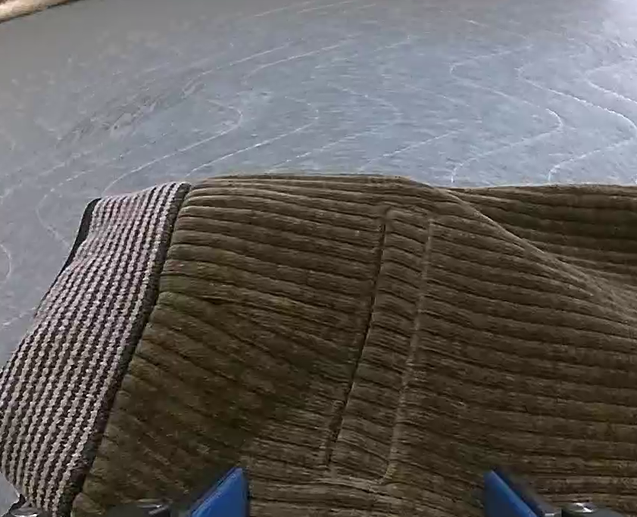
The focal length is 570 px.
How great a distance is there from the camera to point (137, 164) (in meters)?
0.39

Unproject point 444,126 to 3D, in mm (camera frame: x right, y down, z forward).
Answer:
(82, -91, 367)

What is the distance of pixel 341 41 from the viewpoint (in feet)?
1.67

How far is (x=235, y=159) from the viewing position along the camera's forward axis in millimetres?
368

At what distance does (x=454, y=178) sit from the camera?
32.1 centimetres

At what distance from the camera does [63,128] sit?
471 mm

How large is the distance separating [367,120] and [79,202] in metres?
0.21

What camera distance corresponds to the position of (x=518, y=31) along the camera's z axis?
0.50m

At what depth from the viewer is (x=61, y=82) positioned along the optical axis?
566 mm

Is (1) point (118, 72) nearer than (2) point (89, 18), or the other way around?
(1) point (118, 72)

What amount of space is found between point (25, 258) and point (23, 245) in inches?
0.61

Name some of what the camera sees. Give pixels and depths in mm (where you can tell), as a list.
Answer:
- pants (578, 353)
- grey-blue mattress (311, 79): 448 mm

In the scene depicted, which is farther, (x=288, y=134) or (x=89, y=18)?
(x=89, y=18)

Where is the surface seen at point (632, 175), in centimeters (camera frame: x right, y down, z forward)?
(19.0, -5.8, 30.7)

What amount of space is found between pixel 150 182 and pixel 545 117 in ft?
0.90

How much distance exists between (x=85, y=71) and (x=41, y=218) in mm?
286

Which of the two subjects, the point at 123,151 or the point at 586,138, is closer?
the point at 586,138

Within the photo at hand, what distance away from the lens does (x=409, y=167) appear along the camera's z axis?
13.19 inches
